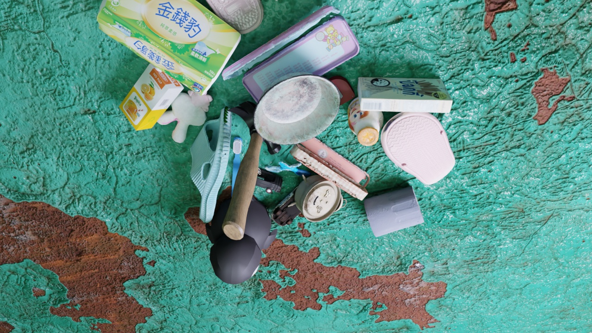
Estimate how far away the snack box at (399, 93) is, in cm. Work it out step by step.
Edges: (358, 94), (450, 96)
Physical size ≈ 15.9 cm
Size in pixels = sqrt((450 - 358)^2 + (96 - 94)^2) = 92 px
Focal length ≈ 420 px
Depth = focal length * physical size / size in pixels = 420 * 15.9 / 92 = 72.6 cm
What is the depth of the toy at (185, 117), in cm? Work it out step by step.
Edges: (212, 97), (172, 137)
Physical size ≈ 10.7 cm
Size in pixels = sqrt((212 - 172)^2 + (137 - 97)^2) = 57 px
Depth = focal length * physical size / size in pixels = 420 * 10.7 / 57 = 78.8 cm
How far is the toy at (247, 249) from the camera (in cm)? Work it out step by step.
Edges: (229, 198), (229, 283)
Physical size ≈ 17.9 cm
Size in pixels = 283 - 198 = 85 px
Depth = focal length * physical size / size in pixels = 420 * 17.9 / 85 = 88.4 cm
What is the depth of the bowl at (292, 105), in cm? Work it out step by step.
Edges: (255, 110), (338, 110)
Physical size ≈ 14.6 cm
Size in pixels = 338 - 255 = 83 px
Depth = focal length * physical size / size in pixels = 420 * 14.6 / 83 = 73.9 cm
